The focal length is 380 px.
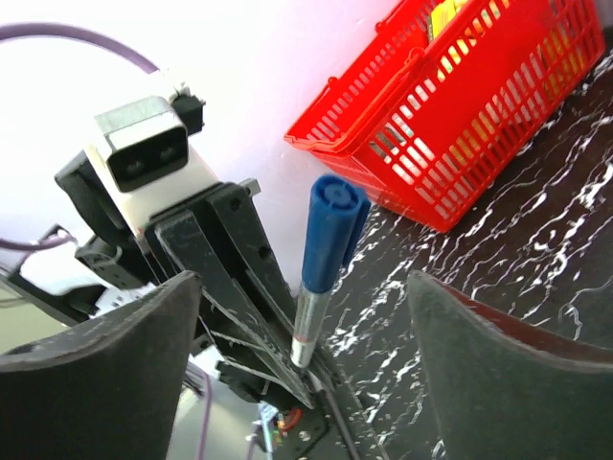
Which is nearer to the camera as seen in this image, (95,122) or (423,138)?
(95,122)

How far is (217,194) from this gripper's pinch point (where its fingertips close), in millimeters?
91

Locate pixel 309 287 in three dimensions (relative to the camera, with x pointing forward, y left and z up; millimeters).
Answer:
(114, 0, -16)

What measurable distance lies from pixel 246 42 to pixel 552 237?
594 mm

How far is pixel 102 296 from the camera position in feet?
1.668

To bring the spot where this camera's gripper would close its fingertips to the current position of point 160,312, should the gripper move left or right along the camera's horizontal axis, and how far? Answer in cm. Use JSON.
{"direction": "left", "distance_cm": 4.3}

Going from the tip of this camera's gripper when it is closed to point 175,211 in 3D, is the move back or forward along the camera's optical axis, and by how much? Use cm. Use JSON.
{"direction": "forward", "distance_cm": 5.4}

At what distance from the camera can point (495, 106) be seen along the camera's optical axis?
52.4 centimetres

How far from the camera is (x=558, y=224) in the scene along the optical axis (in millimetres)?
448

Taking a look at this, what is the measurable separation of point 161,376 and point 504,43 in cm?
57.3

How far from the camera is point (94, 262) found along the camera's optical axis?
1.084 ft

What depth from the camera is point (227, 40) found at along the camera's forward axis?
679 mm

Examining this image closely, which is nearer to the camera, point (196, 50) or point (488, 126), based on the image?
point (488, 126)

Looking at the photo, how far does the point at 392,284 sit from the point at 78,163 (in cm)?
48.3

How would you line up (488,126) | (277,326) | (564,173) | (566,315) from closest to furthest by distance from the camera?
(277,326) < (566,315) < (564,173) < (488,126)

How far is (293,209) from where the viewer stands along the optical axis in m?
0.813

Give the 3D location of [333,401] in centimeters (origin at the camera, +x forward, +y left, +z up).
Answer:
(53.5, -3.4, -23.9)

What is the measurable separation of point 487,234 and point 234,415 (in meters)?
0.550

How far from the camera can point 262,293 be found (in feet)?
0.690

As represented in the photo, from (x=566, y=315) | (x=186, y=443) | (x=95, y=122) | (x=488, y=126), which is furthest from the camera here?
(x=186, y=443)

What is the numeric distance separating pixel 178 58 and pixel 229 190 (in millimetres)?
566

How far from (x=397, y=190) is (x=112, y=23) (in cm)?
54.5

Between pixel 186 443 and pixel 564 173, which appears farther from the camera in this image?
pixel 186 443

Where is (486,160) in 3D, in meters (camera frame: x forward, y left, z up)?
(0.562, -0.265, 0.111)

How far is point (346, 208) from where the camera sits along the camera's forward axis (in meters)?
0.085

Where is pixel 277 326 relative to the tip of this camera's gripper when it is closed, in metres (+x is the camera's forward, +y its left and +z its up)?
(0.057, 0.016, -0.031)

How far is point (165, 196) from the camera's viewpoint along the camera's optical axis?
208 mm
